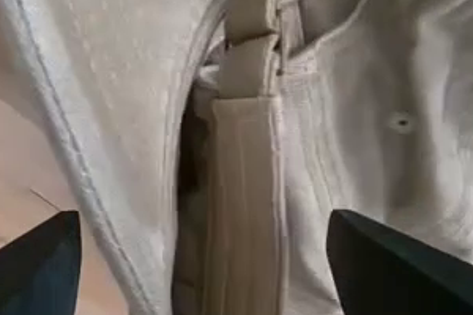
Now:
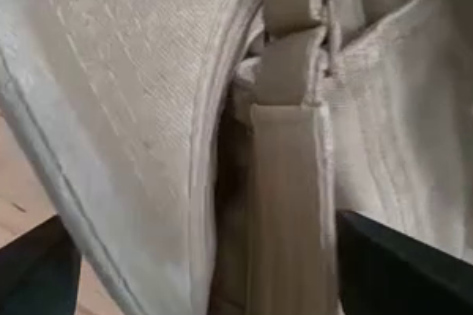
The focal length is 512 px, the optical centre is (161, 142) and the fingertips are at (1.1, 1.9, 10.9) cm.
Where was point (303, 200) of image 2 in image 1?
[260, 185]
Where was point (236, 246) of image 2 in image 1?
[192, 230]
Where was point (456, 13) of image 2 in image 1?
[378, 37]
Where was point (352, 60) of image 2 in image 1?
[294, 71]
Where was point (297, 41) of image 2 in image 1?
[253, 46]
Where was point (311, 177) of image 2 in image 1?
[267, 162]
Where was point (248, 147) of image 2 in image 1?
[207, 139]
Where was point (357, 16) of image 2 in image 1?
[297, 35]
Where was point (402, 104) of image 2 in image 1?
[334, 113]
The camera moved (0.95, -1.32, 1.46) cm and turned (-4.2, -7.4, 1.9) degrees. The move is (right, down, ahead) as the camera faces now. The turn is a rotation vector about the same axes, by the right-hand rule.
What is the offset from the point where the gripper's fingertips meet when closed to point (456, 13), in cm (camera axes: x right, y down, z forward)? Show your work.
Match in image 1: (378, 37)
Lens distortion: small
Without the rotation = (378, 37) rotated by (4.2, 7.4, -1.9) degrees = (462, -20)
Disparity in y = -20 − 13 = -33 px
Pixels from centre = -20 − 142 = -162 px
Depth = (focal length × move down − pixels from centre × move ahead) / disparity = (512 × (-1.32) − (-162) × 1.46) / (-33) = (-675.84 − (-236.52)) / (-33) = -439.32 / (-33) = 13.3 cm
Right of the camera = (x − centre x) × depth / focal length = (456 − 161) × 13.3 / 512 = 7.7 cm
Down from the camera = (y − centre y) × depth / focal length = (13 − 142) × 13.3 / 512 = -3.4 cm
Offset = (right, down, depth) − fingertips = (7.7, -3.4, 13.3) − (1.1, 1.9, 10.9) = (6.6, -5.3, 2.4) cm
Is that point where the fingertips would close? no
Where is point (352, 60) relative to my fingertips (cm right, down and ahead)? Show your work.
Match in image 1: (294, 71)
Lens distortion: small
Without the rotation = (294, 71) rotated by (4.2, 7.4, -1.9) degrees = (367, 22)
Disparity in y = 22 − 60 = -38 px
Pixels from centre = 22 − 142 = -120 px
Depth = (focal length × move down − pixels from centre × move ahead) / disparity = (512 × (-1.32) − (-120) × 1.46) / (-38) = (-675.84 − (-175.2)) / (-38) = -500.64 / (-38) = 13.2 cm
Right of the camera = (x − centre x) × depth / focal length = (352 − 161) × 13.2 / 512 = 4.9 cm
Down from the camera = (y − centre y) × depth / focal length = (60 − 142) × 13.2 / 512 = -2.1 cm
Offset = (right, down, depth) − fingertips = (4.9, -2.1, 13.2) − (1.1, 1.9, 10.9) = (3.8, -4.0, 2.3) cm
Is that point where the fingertips would close? no
